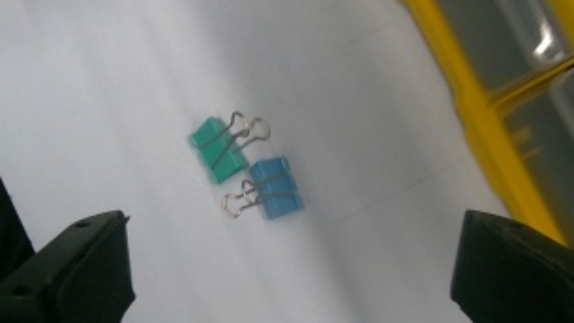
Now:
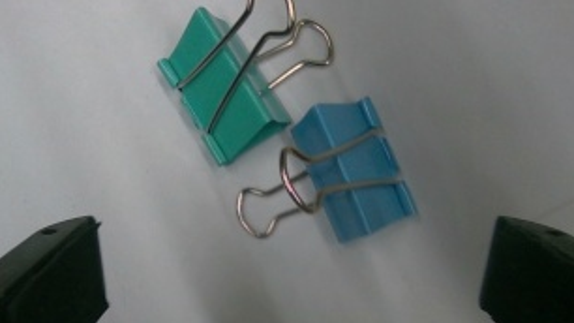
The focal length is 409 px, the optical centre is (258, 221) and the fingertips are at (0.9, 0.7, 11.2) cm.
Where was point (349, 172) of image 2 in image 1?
[271, 189]
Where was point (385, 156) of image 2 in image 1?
[289, 182]
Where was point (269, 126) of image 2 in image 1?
[238, 168]
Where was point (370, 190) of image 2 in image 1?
[281, 197]
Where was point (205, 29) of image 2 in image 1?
[212, 125]
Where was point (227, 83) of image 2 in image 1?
[221, 149]
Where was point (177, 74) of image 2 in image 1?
[197, 142]
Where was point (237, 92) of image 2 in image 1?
[225, 153]
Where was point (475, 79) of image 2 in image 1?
[332, 148]
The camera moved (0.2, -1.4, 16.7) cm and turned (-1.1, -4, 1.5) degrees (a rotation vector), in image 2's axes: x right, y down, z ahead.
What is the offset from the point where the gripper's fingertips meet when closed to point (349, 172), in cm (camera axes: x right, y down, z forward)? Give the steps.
In image 1: (271, 189)
Lens distortion: small
With the camera's turn undone = (271, 189) rotated by (1.1, 4, -1.5) degrees = (299, 180)
Parallax in x = 299 - 349 = -50 px
Pixels from centre = 299 - 258 = 41 px
Depth = (focal length * move right - pixels from centre * move ahead) / parallax = (409 * 0.2 - 41 * 16.7) / (-50) = (81.8 - 684.7) / (-50) = -602.9 / (-50) = 12.1 cm
Right of the camera = (x - centre x) * depth / focal length = (349 - 258) * 12.1 / 409 = 2.7 cm
Down from the camera = (y - centre y) * depth / focal length = (172 - 221) * 12.1 / 409 = -1.4 cm
Offset = (right, down, depth) - fingertips = (2.7, -1.4, 12.1) - (0.9, 0.7, 11.2) = (1.8, -2.1, 0.9) cm
Would the fingertips close on that exact spot? maybe
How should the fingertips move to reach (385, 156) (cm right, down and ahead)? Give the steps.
In image 1: (289, 182)
Lens distortion: small
With the camera's turn undone = (289, 182) rotated by (1.1, 4, -1.5) degrees = (317, 173)
Parallax in x = 317 - 385 = -68 px
Pixels from centre = 317 - 258 = 59 px
Depth = (focal length * move right - pixels from centre * move ahead) / parallax = (409 * 0.2 - 59 * 16.7) / (-68) = (81.8 - 985.3) / (-68) = -903.5 / (-68) = 13.3 cm
Right of the camera = (x - centre x) * depth / focal length = (385 - 258) * 13.3 / 409 = 4.1 cm
Down from the camera = (y - centre y) * depth / focal length = (156 - 221) * 13.3 / 409 = -2.1 cm
Offset = (right, down, depth) - fingertips = (4.1, -2.1, 13.3) - (0.9, 0.7, 11.2) = (3.2, -2.8, 2.1) cm
Would the fingertips close on that exact spot? no
